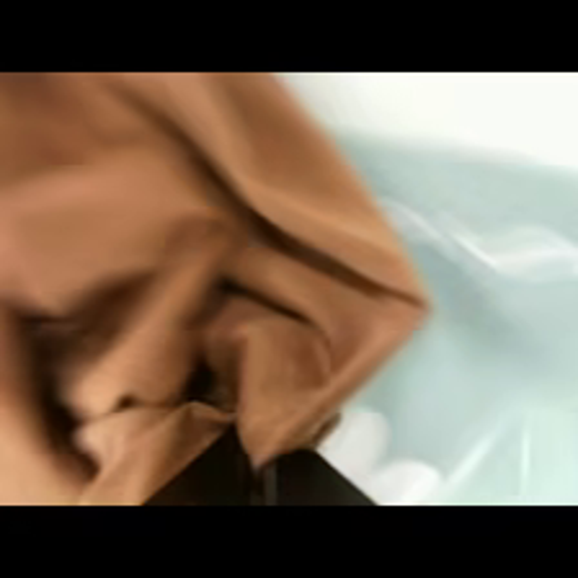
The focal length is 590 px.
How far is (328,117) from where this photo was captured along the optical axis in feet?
0.49

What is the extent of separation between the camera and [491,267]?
0.14 meters

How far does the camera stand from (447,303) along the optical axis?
0.15m

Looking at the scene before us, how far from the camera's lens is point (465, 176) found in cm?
13.5

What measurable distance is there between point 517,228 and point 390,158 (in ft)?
0.11

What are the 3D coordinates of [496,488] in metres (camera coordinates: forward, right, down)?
(0.163, 0.068, 0.046)

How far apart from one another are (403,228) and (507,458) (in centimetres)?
6.7

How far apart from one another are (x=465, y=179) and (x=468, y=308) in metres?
0.03

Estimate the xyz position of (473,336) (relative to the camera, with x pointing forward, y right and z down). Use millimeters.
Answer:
(149, 56, 4)

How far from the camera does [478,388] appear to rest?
0.15m

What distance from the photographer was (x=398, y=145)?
14.1cm

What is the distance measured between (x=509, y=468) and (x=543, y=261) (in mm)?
59

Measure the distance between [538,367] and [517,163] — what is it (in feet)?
0.16

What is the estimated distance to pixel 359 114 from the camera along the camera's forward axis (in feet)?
0.47

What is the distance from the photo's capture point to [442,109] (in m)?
0.13

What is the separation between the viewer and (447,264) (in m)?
0.15

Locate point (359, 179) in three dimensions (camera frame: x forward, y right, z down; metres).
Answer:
(0.151, 0.028, -0.036)

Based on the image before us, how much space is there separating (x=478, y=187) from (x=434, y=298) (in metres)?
0.03
